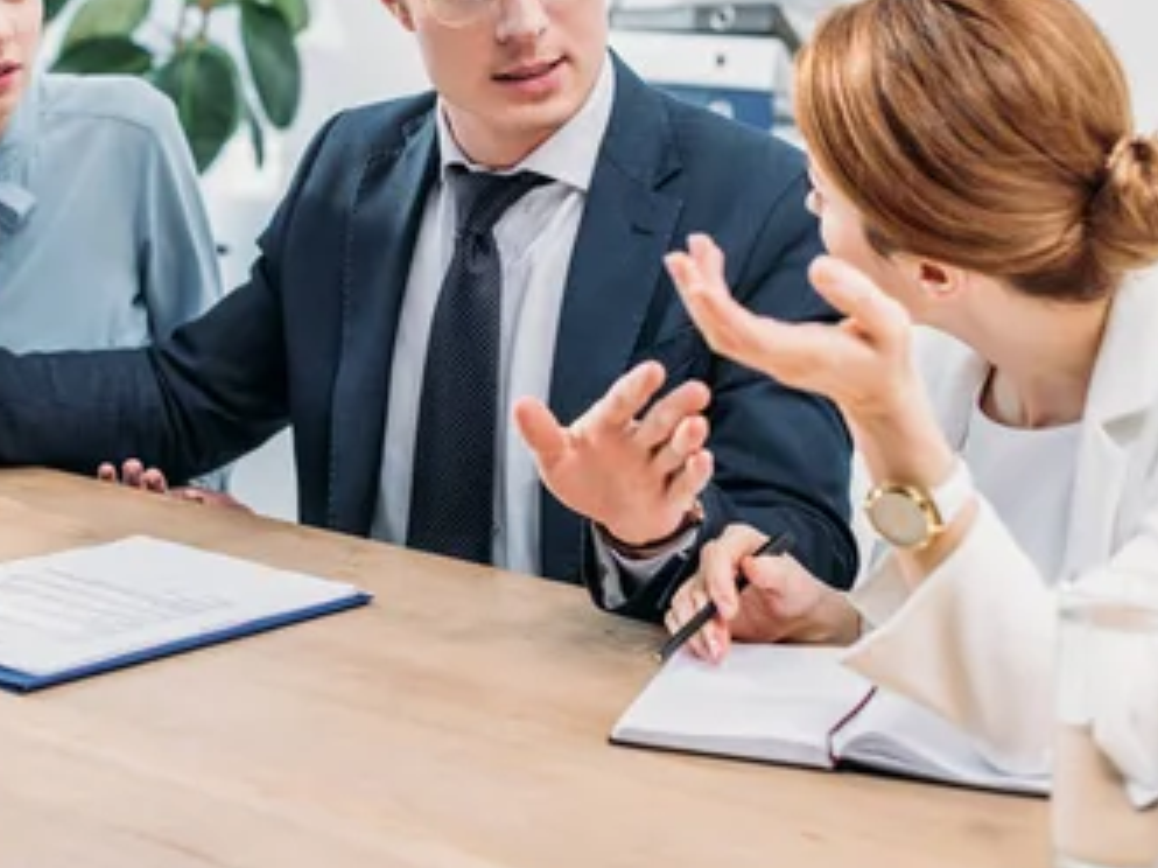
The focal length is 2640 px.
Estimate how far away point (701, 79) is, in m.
3.609
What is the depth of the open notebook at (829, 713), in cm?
152.0
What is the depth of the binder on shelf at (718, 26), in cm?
363.3
